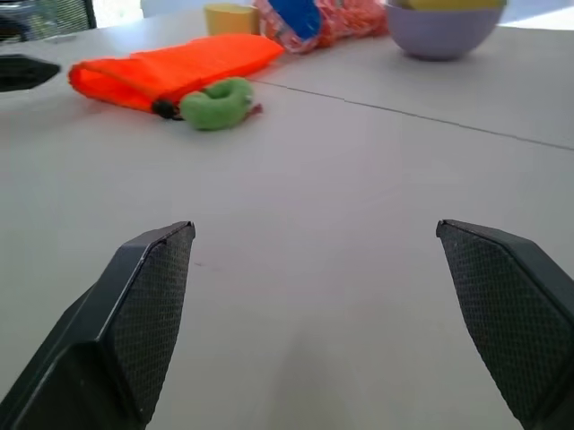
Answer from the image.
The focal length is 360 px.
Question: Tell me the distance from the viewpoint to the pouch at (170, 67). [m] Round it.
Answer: 0.34 m from the camera.

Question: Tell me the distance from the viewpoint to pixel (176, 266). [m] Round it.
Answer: 0.09 m from the camera.

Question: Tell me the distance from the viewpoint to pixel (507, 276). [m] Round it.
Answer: 0.07 m from the camera.

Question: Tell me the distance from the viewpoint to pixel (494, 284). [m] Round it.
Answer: 0.07 m from the camera.

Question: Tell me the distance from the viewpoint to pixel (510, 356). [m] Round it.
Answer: 0.07 m from the camera.

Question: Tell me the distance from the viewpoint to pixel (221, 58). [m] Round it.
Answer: 0.38 m from the camera.

